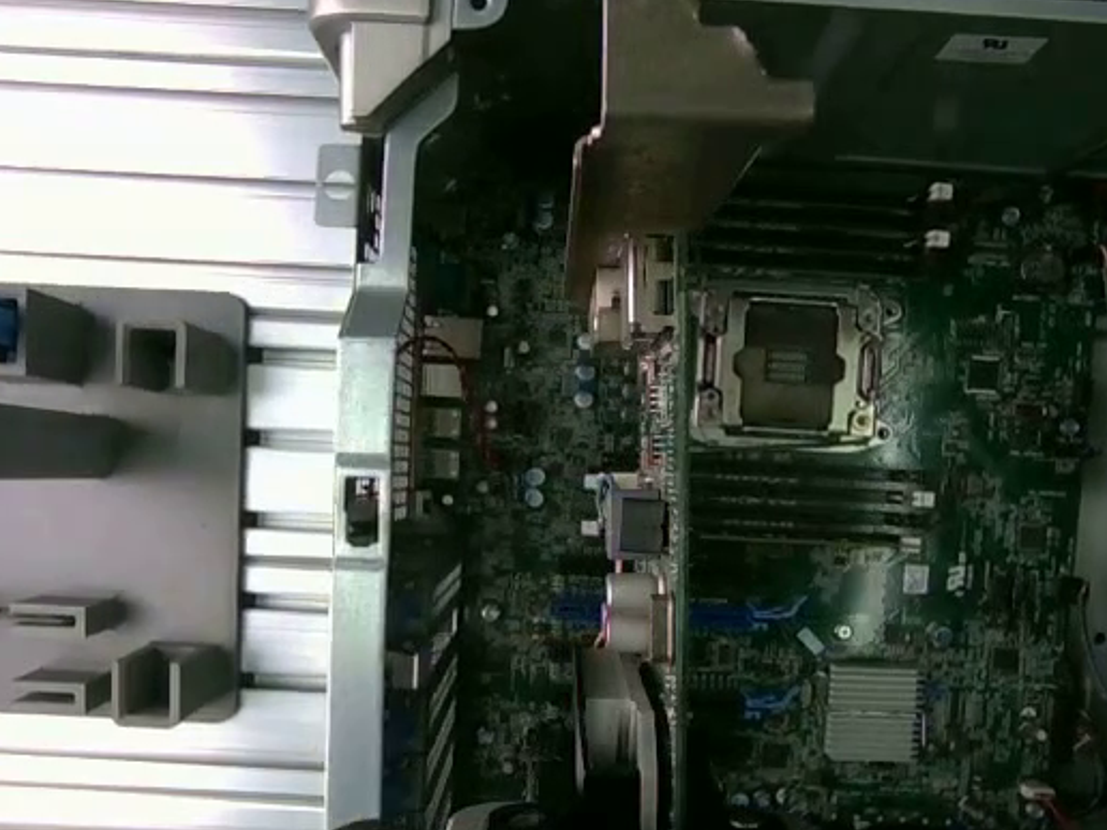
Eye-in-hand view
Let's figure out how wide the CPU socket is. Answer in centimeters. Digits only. 8.2
